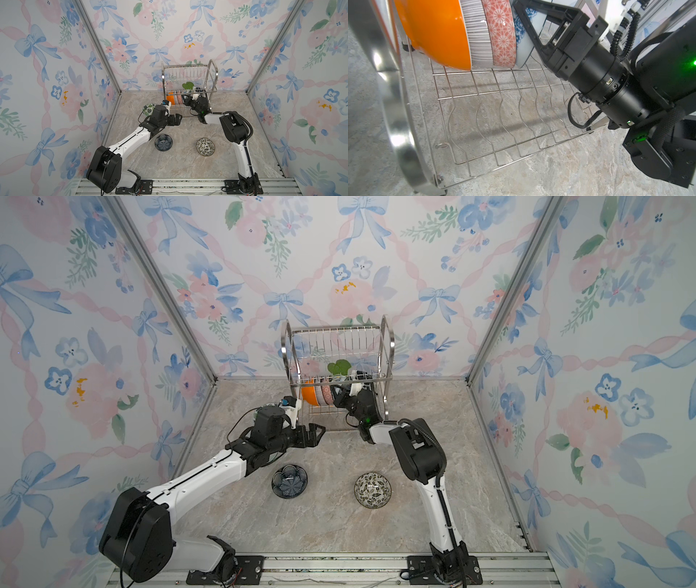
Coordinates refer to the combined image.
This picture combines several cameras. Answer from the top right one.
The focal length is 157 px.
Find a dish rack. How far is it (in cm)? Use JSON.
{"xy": [399, 132], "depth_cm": 10.0}
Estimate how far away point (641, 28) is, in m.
0.650
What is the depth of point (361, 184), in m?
0.181
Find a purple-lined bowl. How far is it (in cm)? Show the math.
Pixel: (499, 25)
Endpoints: (487, 23), (512, 18)
Apparent size = sqrt((512 - 487)^2 + (23 - 18)^2) = 25 px
Physical size: about 3.1 cm
Depth = focal length * physical size / apparent size = 157 * 3.1 / 25 = 19.5 cm
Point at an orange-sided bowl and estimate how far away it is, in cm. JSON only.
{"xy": [433, 20], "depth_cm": 15.7}
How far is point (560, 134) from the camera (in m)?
0.337
